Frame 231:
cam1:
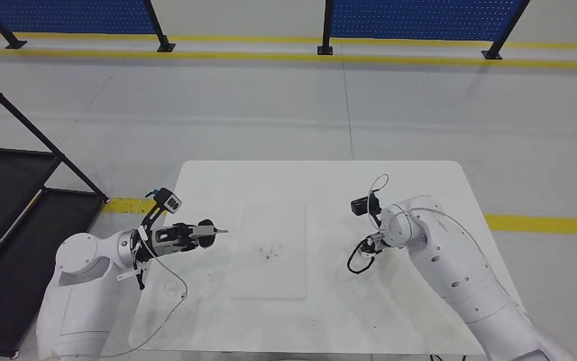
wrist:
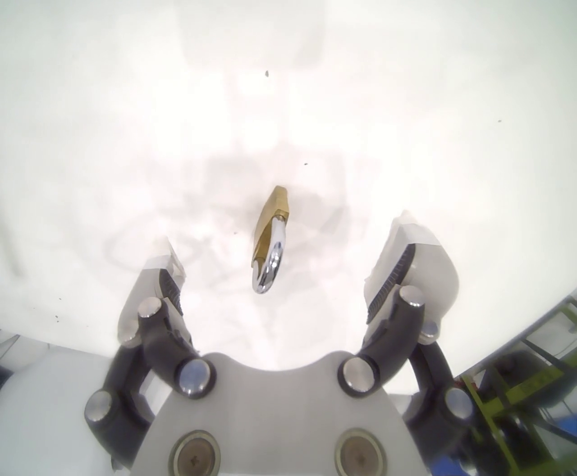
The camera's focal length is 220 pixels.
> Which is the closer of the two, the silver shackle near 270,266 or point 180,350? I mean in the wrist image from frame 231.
Point 180,350.
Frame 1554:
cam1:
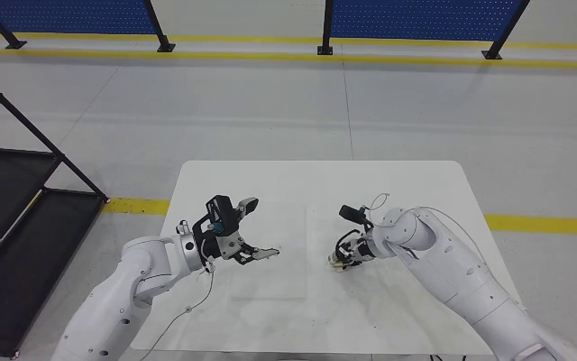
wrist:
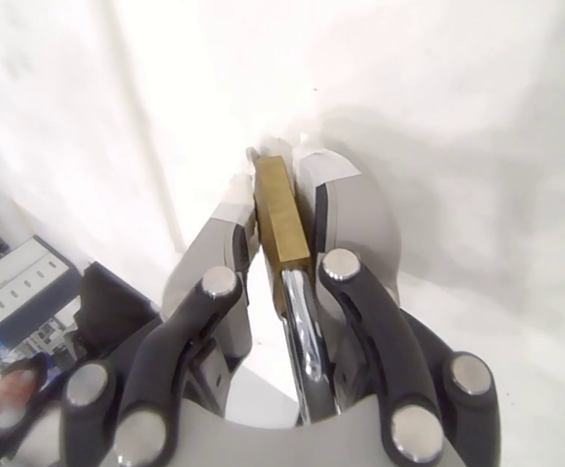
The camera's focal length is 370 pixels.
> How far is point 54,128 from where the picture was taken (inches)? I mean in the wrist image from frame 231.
4.7 in.
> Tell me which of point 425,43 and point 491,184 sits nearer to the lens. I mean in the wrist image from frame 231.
Point 425,43.
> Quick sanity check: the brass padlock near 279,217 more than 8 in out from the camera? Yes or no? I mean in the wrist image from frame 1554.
No.
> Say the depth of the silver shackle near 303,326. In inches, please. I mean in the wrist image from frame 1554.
3.7 in.
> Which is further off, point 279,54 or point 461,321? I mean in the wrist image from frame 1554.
Point 461,321.
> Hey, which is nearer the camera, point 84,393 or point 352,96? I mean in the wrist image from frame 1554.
Point 84,393.
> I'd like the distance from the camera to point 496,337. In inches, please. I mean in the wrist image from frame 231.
10.4 in.
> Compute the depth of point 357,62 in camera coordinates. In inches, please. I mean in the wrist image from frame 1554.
3.5 in.
